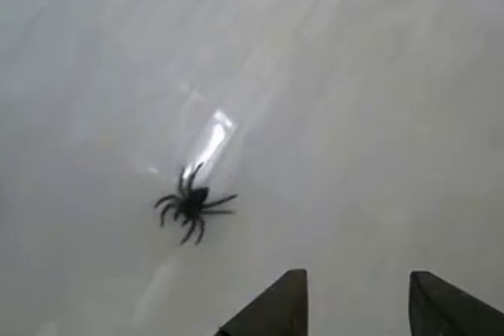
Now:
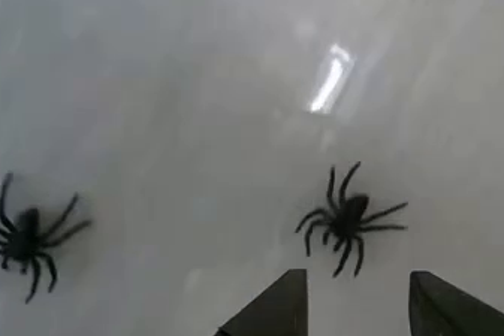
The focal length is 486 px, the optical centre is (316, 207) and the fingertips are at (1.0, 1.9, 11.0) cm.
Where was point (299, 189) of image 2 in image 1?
[156, 180]
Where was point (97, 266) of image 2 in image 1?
out of view
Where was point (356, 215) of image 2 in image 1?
[199, 201]
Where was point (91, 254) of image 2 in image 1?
out of view
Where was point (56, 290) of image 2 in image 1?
out of view
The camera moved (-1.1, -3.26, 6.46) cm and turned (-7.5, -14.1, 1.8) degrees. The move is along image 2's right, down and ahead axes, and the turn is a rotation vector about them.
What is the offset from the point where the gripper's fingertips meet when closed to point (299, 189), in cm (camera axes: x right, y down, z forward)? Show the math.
Same point in image 1: (156, 180)
Lens distortion: small
With the camera's turn undone = (156, 180) rotated by (7.5, 14.1, -1.8) degrees = (278, 121)
Parallax in y = 121 − 189 = -68 px
Pixels from centre = 121 − 207 = -86 px
Depth = (focal length × move down − pixels from centre × move ahead) / parallax = (486 × (-3.26) − (-86) × 6.46) / (-68) = (-1584.36 − (-555.56)) / (-68) = -1028.8 / (-68) = 15.1 cm
Right of the camera = (x − centre x) × depth / focal length = (299 − 316) × 15.1 / 486 = -0.5 cm
Down from the camera = (y − centre y) × depth / focal length = (189 − 207) × 15.1 / 486 = -0.6 cm
Offset = (right, down, depth) − fingertips = (-0.5, -0.6, 15.1) − (1.0, 1.9, 11.0) = (-1.5, -2.5, 4.1) cm
If I closed now, would that point be between the fingertips? no
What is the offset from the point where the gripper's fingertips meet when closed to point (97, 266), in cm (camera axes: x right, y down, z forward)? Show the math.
Same point in image 1: out of view, so can't triangulate
Estimated depth ≈ 13.8 cm
Right of the camera = (x − centre x) × depth / focal length = (97 − 316) × 13.8 / 486 = -6.2 cm
Down from the camera = (y − centre y) × depth / focal length = (266 − 207) × 13.8 / 486 = 1.7 cm
Offset = (right, down, depth) − fingertips = (-6.2, 1.7, 13.8) − (1.0, 1.9, 11.0) = (-7.2, -0.2, 2.8) cm
If I closed now, would that point be between the fingertips? no
